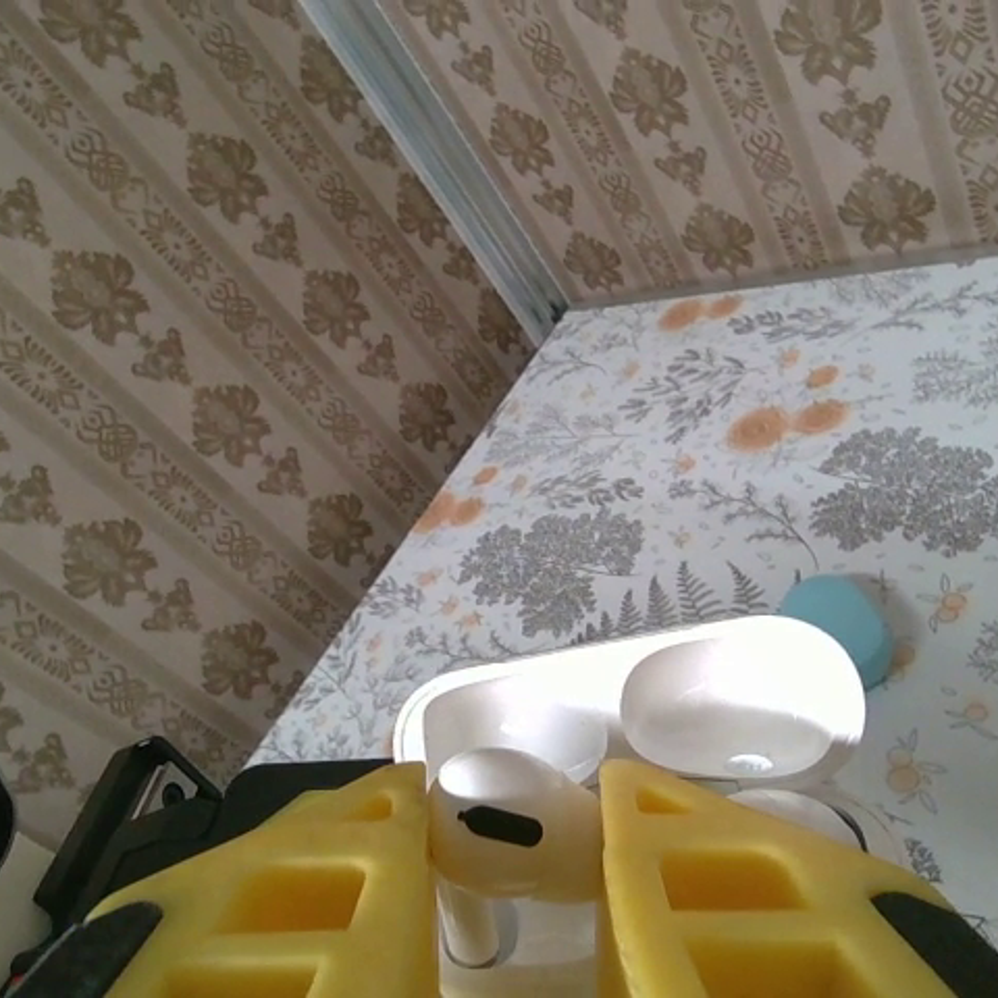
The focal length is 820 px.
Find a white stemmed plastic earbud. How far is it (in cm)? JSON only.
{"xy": [512, 826], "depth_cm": 8.2}
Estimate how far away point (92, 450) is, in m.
0.592
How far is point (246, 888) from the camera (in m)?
0.071
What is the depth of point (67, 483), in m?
0.583
